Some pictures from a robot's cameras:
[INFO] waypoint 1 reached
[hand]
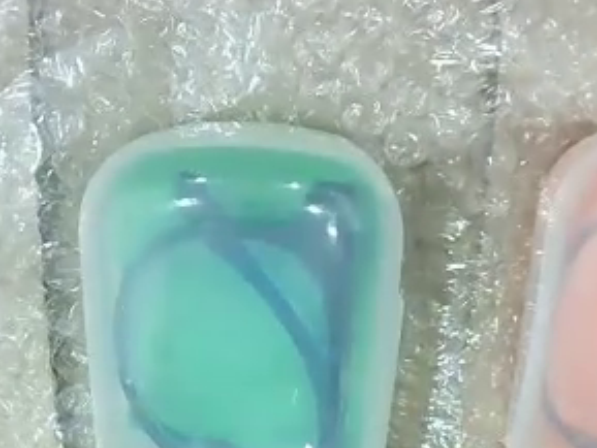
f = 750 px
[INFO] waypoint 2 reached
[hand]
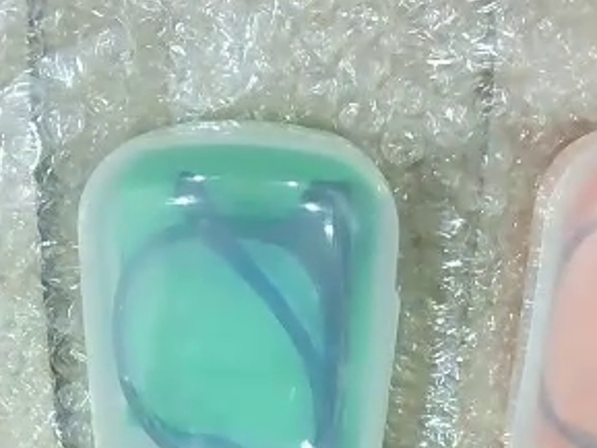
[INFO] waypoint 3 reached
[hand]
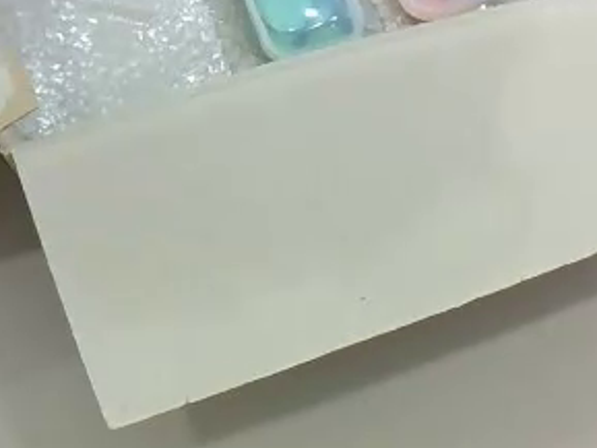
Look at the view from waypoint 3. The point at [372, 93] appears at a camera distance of 0.337 m.
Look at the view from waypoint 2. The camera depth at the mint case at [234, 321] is 0.144 m.
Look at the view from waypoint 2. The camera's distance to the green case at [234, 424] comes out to 0.148 m.
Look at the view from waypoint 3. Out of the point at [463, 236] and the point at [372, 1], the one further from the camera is the point at [372, 1].
